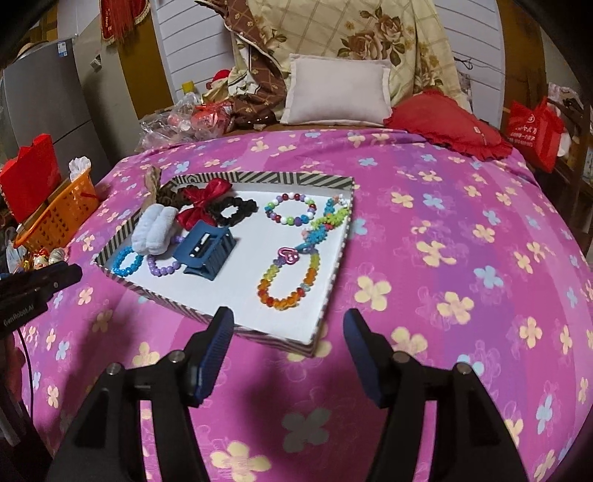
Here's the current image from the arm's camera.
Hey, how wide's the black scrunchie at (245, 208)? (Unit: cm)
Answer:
~6.4 cm
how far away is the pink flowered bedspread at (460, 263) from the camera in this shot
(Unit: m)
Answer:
~0.209 m
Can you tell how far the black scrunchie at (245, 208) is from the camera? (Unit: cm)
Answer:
~31.2 cm
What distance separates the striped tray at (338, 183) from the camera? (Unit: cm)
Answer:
~29.8 cm
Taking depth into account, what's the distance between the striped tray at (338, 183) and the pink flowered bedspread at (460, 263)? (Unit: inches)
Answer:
~7.6 in
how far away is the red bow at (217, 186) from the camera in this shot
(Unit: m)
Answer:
~0.350 m
